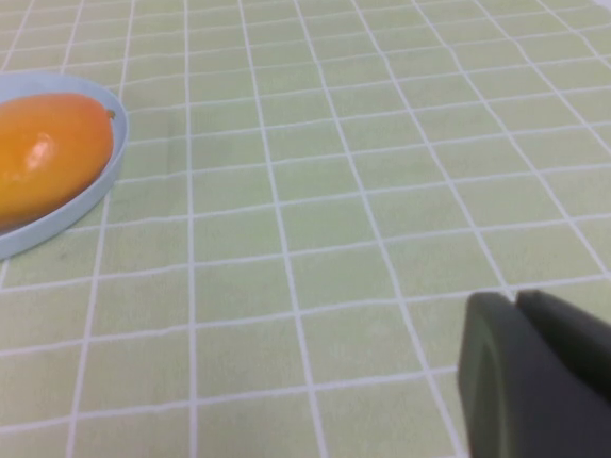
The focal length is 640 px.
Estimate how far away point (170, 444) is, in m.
0.261
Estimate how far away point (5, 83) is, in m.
0.480
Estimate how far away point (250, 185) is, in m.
0.390
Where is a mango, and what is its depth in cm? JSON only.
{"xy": [16, 160], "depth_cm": 34.1}
